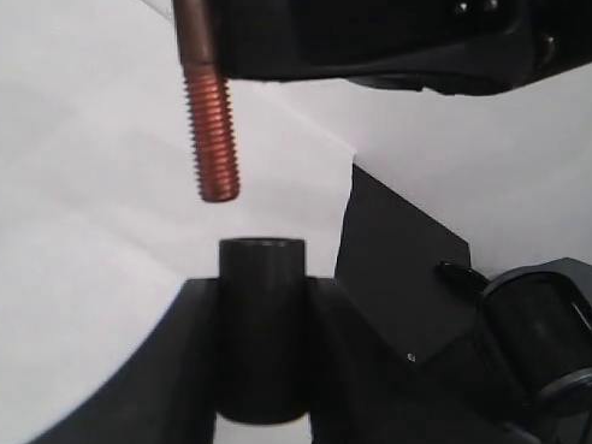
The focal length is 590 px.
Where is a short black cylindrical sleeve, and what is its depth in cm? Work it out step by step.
Pixel: (260, 309)
Edges: (262, 238), (262, 424)
Span in the image = 424 − 238 = 186 px
True span ≈ 3.2 cm
Distance from the camera = focal length × true span / span in the image = 590 × 3.2 / 186 = 10.2 cm
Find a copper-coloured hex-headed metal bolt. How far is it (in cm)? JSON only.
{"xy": [205, 80], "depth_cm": 13.9}
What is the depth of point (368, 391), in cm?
7.6
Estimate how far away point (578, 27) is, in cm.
13.9
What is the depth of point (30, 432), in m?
0.33
